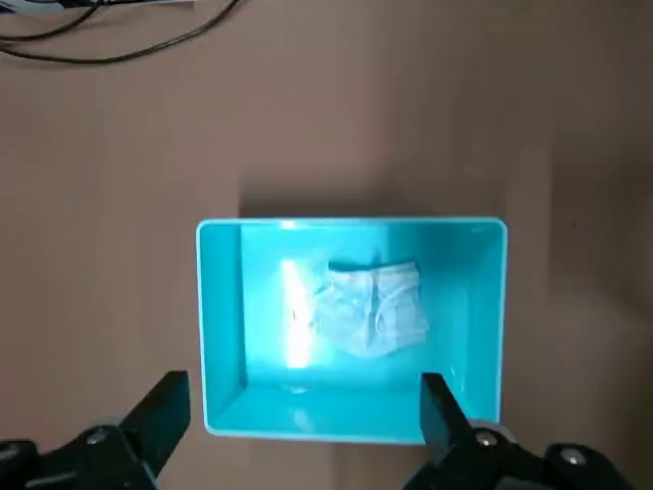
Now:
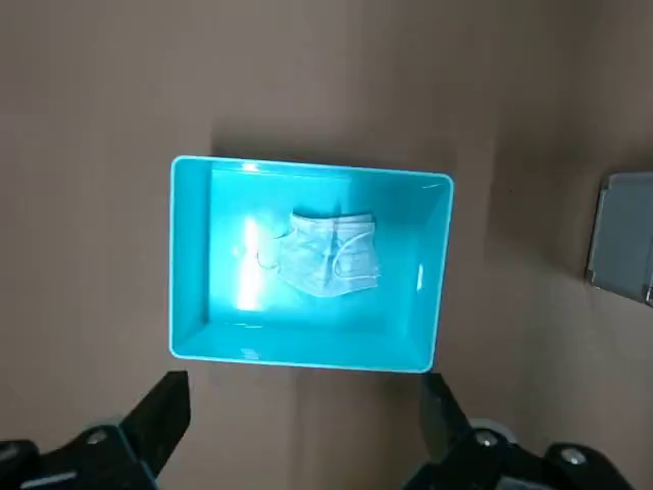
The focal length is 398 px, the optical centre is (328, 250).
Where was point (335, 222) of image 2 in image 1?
[375, 273]
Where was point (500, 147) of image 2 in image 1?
[555, 177]
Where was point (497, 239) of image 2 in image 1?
[562, 280]
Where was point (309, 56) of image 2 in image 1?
[335, 102]
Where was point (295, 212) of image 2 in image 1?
[331, 266]
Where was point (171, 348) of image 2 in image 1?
[207, 423]
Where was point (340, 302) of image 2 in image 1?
[387, 361]
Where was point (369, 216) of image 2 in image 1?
[412, 265]
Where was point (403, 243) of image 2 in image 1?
[452, 291]
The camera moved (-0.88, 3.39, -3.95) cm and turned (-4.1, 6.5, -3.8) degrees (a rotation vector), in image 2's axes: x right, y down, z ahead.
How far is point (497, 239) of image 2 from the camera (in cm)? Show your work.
In image 1: (562, 280)
Lens distortion: small
Without the rotation = (562, 280) rotated by (4.1, -6.5, 3.8) degrees = (503, 264)
Parallax in y = 264 - 239 = 25 px
Pixels from centre = 264 - 250 = 14 px
Depth = (focal length * move down - pixels from centre * move ahead) / parallax = (398 * 3.39 - 14 * (-3.95)) / 25 = (1349.22 - (-55.3)) / 25 = 1404.52 / 25 = 56.2 cm
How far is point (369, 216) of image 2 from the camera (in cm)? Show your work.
In image 1: (412, 265)
Lens distortion: small
Without the rotation = (412, 265) rotated by (4.1, -6.5, 3.8) degrees = (366, 240)
Parallax in y = 240 - 216 = 24 px
Pixels from centre = 240 - 250 = -10 px
Depth = (focal length * move down - pixels from centre * move ahead) / parallax = (398 * 3.39 - (-10) * (-3.95)) / 24 = (1349.22 - 39.5) / 24 = 1309.72 / 24 = 54.6 cm
